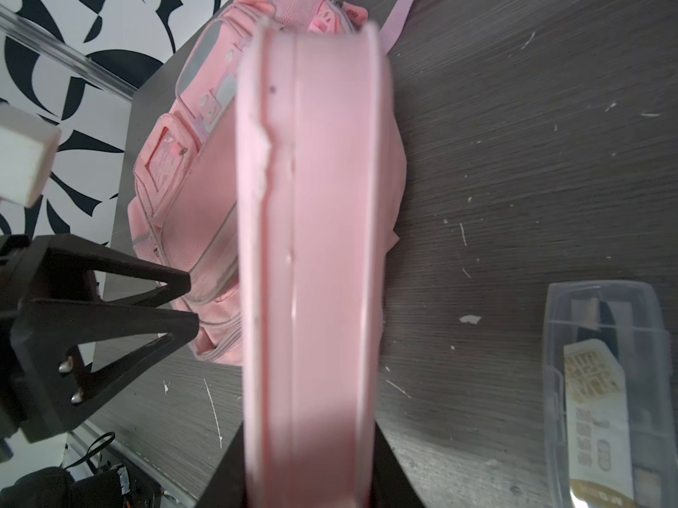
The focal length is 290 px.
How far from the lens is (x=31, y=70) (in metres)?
0.550

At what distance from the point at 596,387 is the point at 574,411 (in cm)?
1.6

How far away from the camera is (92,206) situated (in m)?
0.629

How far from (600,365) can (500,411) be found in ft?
0.185

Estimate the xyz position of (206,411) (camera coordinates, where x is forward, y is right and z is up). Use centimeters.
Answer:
(33.3, -16.3, -18.0)

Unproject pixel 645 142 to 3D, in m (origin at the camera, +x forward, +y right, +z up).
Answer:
(0.174, 0.165, 0.057)

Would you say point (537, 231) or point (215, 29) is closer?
point (537, 231)

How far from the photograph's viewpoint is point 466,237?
0.212m

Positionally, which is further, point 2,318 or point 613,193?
point 613,193

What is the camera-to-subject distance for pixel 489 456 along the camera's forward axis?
18.5cm

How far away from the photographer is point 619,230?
6.81 inches

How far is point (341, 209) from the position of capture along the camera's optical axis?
2.03 inches

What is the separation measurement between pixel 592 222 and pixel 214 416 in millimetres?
381

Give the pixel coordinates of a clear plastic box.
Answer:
(606, 396)

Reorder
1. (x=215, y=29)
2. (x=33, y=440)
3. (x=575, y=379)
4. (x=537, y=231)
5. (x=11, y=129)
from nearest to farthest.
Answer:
(x=11, y=129)
(x=33, y=440)
(x=575, y=379)
(x=537, y=231)
(x=215, y=29)

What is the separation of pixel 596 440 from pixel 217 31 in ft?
1.597

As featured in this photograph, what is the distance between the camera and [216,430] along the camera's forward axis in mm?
317

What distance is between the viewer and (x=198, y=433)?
336mm
